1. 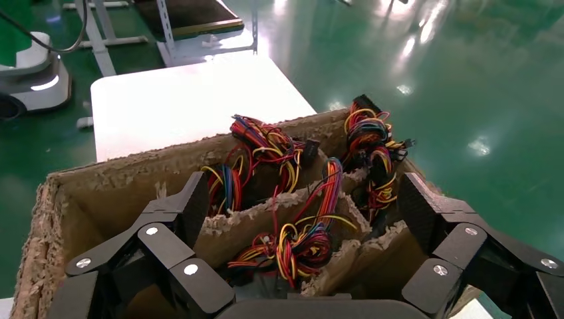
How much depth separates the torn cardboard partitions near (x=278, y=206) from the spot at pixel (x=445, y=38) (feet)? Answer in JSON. {"result_ft": 8.0}
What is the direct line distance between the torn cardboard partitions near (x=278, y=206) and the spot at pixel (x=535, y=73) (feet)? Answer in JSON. {"result_ft": 10.2}
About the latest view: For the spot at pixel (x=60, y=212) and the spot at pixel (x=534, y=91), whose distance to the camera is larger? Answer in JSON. {"result": "spot at pixel (x=534, y=91)"}
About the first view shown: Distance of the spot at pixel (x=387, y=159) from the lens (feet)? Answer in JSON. {"result_ft": 1.1}
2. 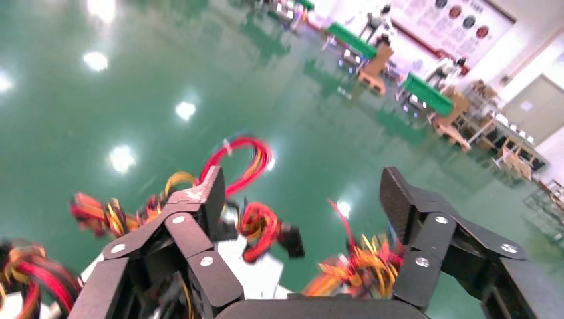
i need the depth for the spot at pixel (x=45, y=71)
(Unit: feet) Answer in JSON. {"result_ft": 5.6}
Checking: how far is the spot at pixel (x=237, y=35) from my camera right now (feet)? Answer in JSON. {"result_ft": 12.2}
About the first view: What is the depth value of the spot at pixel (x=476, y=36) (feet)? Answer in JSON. {"result_ft": 9.2}
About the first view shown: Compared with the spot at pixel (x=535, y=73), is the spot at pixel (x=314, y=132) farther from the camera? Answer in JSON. {"result": false}
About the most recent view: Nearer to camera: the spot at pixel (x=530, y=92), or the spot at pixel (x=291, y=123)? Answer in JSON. {"result": "spot at pixel (x=291, y=123)"}
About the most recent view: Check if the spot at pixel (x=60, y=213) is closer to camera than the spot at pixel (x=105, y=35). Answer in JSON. {"result": true}
